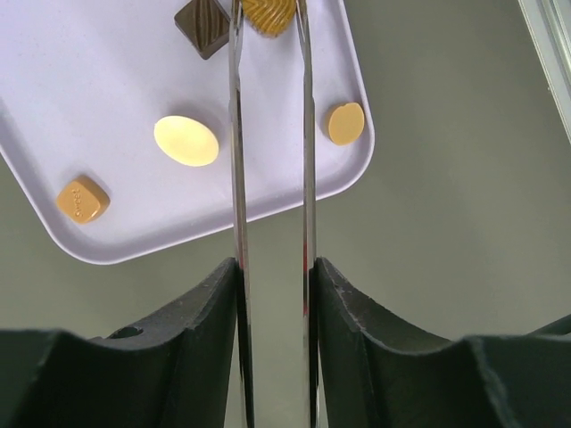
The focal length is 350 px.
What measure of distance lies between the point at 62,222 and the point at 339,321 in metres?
0.223

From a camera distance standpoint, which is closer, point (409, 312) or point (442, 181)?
point (442, 181)

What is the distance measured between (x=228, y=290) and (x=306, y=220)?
5.26 inches

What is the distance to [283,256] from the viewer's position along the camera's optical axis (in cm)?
25.2

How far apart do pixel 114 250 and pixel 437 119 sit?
0.234 m

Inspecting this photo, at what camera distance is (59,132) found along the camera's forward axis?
0.220 meters

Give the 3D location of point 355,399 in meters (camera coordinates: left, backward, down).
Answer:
(-0.014, -0.069, 0.036)

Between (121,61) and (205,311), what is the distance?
0.185 m

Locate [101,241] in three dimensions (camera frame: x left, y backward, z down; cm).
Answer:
(12.9, -24.3, 1.7)

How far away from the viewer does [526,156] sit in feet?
0.756

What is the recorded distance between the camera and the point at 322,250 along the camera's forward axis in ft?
0.823

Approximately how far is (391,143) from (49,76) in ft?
0.707

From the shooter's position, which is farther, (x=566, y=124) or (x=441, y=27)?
(x=566, y=124)

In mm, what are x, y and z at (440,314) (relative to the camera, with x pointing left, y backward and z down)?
(-121, -271, 76)

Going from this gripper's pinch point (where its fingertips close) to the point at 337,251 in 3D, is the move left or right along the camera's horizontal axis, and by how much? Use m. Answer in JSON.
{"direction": "right", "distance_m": 0.041}

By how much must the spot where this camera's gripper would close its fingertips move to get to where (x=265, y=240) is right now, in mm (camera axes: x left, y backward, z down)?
(10, -99, -4)

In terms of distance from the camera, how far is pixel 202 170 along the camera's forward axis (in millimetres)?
230

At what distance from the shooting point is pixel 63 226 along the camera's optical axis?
0.236 meters

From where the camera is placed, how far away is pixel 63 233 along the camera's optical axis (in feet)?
0.773

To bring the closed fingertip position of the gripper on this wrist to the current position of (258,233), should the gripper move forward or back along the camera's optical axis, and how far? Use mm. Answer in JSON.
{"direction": "forward", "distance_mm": 97}

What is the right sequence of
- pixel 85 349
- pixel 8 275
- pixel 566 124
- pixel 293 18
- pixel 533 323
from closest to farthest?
pixel 85 349 → pixel 293 18 → pixel 566 124 → pixel 8 275 → pixel 533 323

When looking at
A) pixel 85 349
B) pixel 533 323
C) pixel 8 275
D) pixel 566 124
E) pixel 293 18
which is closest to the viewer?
pixel 85 349

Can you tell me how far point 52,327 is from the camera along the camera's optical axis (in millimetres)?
271

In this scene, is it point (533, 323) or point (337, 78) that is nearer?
point (337, 78)

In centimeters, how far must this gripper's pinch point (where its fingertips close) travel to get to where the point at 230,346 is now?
4.2

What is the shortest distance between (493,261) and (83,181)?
292 millimetres

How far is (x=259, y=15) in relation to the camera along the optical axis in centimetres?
18.5
